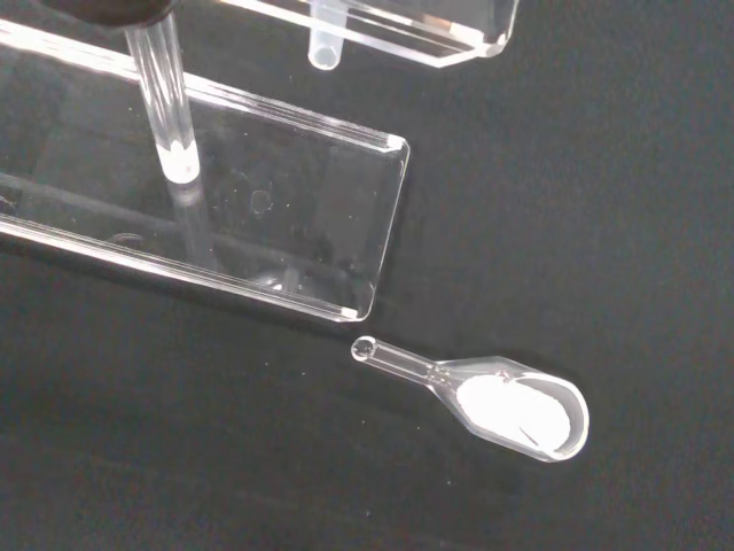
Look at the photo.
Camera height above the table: 30.5 centimetres
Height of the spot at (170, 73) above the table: 8.5 centimetres
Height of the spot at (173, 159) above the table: 2.5 centimetres
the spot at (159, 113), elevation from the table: 6.1 centimetres
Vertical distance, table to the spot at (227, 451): 0.0 centimetres
